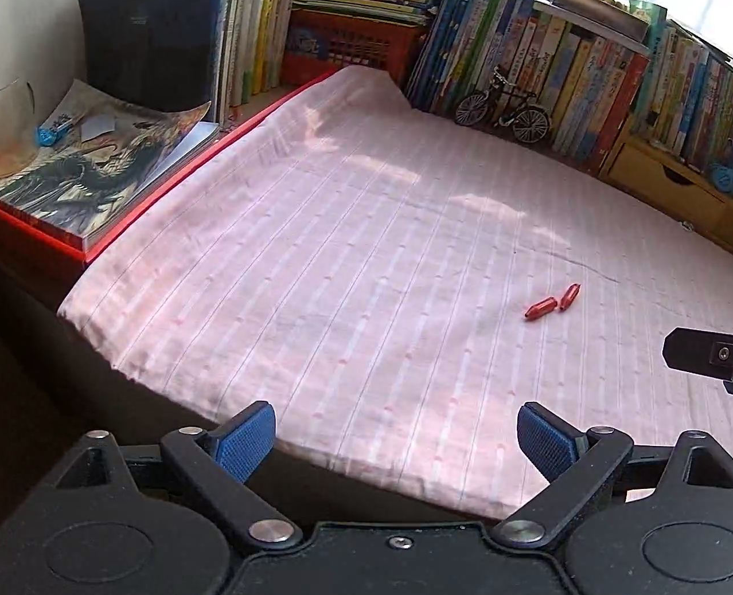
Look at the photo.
Q1. So how far is pixel (256, 24) from pixel (379, 305) in cm? Digits only.
A1. 47.0

Q2. Compared with pixel (379, 305), is pixel (170, 459) farther from the camera?
A2. no

Q3. Is pixel (256, 24) more remote from the camera than pixel (349, 66)?
A3. no

Q4. what depth is pixel (494, 394) at
Measure in cm. Digits only.
A4. 32.6

